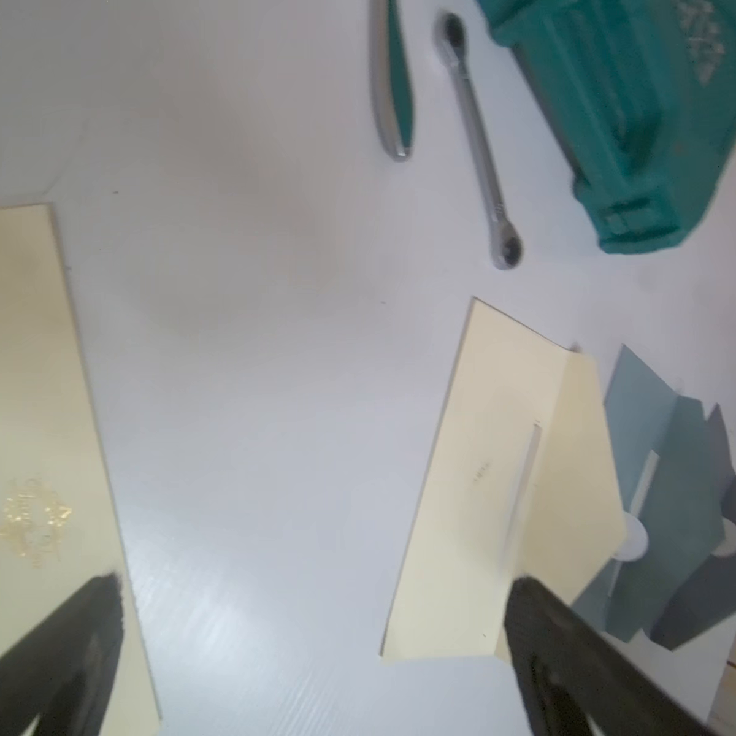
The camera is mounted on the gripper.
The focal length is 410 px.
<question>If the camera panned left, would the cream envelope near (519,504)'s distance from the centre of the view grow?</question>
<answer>yes</answer>
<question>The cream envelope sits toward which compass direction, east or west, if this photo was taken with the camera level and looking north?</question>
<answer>east</answer>
